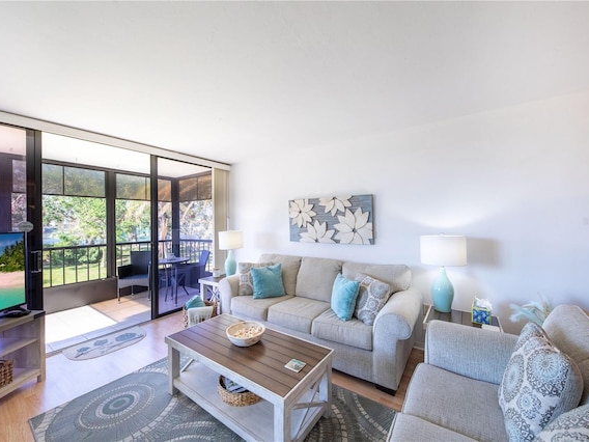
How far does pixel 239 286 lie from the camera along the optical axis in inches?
121

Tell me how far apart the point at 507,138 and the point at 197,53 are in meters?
2.68

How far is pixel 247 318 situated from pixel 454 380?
2.00m

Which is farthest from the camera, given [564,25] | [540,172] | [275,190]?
[275,190]

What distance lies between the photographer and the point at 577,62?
5.64 ft

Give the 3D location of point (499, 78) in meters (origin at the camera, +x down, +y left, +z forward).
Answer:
(-1.04, -1.49, 1.88)

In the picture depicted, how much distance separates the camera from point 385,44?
149cm

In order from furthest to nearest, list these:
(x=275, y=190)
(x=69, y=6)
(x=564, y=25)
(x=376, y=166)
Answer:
(x=275, y=190)
(x=376, y=166)
(x=564, y=25)
(x=69, y=6)

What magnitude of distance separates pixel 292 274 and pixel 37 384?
250 centimetres

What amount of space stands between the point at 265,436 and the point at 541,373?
139 cm

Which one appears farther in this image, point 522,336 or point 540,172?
point 540,172

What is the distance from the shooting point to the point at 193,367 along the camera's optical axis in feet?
6.98

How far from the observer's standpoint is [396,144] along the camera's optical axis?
2.88m

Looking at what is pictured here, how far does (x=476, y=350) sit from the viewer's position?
1489mm

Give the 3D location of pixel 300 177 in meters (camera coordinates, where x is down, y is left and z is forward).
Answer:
(-0.62, -0.07, 3.61)

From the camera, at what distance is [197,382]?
1926 millimetres

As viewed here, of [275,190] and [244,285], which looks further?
[275,190]

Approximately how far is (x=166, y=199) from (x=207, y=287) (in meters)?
1.47

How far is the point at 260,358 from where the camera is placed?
5.51ft

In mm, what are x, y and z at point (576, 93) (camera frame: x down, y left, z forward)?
(-1038, -2296, 2118)

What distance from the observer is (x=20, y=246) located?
2022 mm

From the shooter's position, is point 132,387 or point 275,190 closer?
point 132,387

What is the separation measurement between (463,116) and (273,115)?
1.87m
